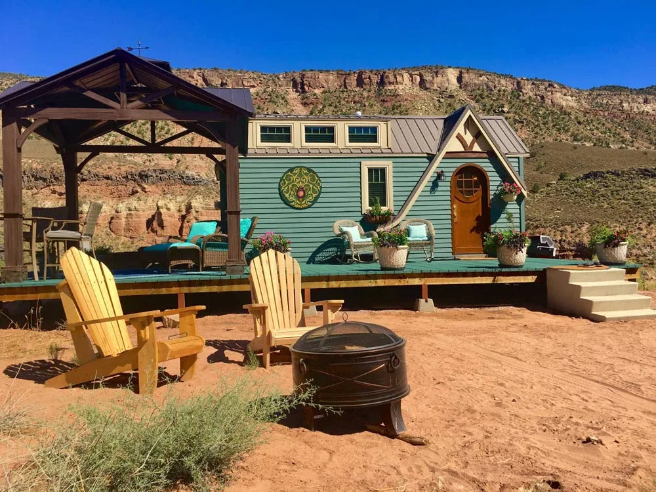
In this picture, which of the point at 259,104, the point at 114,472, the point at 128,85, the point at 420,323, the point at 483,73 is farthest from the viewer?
the point at 483,73

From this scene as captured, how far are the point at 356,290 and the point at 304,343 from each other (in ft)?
22.1

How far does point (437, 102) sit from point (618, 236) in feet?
205

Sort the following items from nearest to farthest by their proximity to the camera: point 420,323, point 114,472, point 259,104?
point 114,472 < point 420,323 < point 259,104

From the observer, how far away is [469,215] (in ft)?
39.5

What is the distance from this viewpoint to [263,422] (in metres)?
3.63

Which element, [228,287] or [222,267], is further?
[222,267]

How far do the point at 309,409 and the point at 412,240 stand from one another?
7.53 m

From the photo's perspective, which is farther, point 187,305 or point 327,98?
point 327,98

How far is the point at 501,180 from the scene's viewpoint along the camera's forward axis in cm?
1205

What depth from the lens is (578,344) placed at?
6.80 m

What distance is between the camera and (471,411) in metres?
4.30

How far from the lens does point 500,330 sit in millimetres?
7574

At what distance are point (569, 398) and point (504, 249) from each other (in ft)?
16.0

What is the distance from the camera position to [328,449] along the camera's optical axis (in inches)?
140

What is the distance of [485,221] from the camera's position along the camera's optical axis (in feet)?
39.5

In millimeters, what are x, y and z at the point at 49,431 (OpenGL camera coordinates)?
(-1803, -1204, -3502)

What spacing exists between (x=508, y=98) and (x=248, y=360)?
67.4m

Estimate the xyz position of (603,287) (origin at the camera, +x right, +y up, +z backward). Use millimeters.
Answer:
(4415, -668, -8680)

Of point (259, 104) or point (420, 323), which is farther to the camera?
point (259, 104)

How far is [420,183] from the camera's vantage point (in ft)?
38.4

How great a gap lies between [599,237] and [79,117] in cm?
916

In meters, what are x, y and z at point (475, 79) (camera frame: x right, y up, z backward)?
(20.59, 23.15, -75.31)
